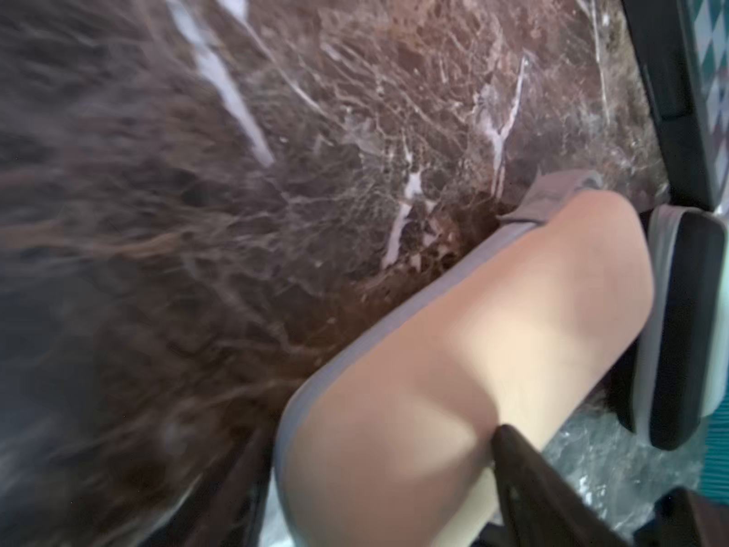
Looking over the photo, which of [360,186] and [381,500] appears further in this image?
[360,186]

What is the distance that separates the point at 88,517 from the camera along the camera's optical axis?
0.082 m

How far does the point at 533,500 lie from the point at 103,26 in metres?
0.146

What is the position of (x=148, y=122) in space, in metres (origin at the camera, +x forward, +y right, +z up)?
(0.079, -0.054, 0.036)

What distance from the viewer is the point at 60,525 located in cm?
7.9

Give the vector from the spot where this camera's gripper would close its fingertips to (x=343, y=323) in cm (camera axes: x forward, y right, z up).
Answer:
(1.8, -1.2, 3.1)

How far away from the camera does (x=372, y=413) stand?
0.078 meters

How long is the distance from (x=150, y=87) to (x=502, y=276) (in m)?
0.110

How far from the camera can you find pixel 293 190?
10.0 cm

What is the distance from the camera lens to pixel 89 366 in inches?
3.10

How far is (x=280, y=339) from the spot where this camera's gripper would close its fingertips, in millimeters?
42

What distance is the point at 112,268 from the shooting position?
0.079 m

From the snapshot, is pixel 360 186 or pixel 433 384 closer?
pixel 433 384

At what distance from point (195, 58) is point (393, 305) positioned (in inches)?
3.83

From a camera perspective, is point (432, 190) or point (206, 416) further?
point (432, 190)

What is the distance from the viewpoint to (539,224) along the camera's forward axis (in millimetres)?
111

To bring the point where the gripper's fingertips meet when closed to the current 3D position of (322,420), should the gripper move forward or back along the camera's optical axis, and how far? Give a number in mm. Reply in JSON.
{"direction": "back", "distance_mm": 17}

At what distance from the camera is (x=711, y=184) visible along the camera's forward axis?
10.24 inches

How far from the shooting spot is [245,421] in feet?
0.327

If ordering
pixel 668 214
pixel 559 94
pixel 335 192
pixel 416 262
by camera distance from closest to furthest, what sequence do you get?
1. pixel 335 192
2. pixel 416 262
3. pixel 559 94
4. pixel 668 214

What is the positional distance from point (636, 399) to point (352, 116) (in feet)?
0.927

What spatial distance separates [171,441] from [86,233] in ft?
0.185

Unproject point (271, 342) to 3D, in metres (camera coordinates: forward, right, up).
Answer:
(0.101, -0.030, -0.021)

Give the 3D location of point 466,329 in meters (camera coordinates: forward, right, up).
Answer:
(0.090, 0.030, -0.015)

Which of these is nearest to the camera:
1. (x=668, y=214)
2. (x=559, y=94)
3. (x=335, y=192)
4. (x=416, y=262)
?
(x=335, y=192)

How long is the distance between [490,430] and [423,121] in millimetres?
107

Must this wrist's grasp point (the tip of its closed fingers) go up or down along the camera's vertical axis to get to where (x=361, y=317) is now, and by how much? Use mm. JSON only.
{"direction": "up", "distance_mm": 33}
